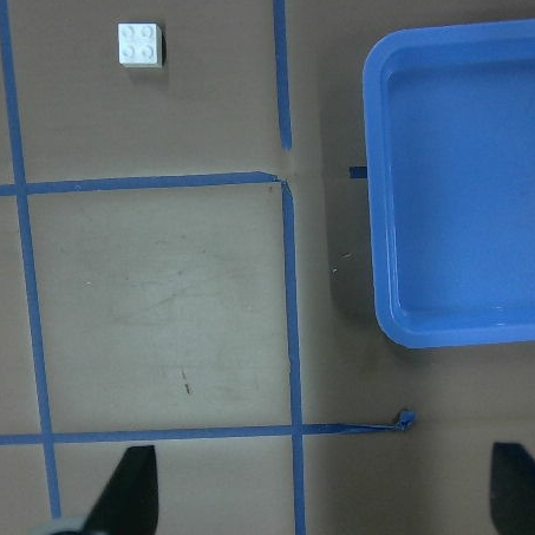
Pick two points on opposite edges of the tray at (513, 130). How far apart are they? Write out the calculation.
Physical span ≈ 26.6 cm
Edge pixels: (508, 22), (528, 339)
Span in the image = √((528 - 508)² + (339 - 22)²) = 318 px
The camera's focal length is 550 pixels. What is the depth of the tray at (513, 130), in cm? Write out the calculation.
Distance from the camera = focal length × physical span / span in the image = 550 × 26.6 / 318 = 46.0 cm
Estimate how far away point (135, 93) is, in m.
0.485
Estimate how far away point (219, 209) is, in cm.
49.6
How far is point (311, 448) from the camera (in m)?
0.524
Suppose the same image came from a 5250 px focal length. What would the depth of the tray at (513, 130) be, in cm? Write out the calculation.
Distance from the camera = focal length × physical span / span in the image = 5250 × 26.6 / 318 = 439.2 cm
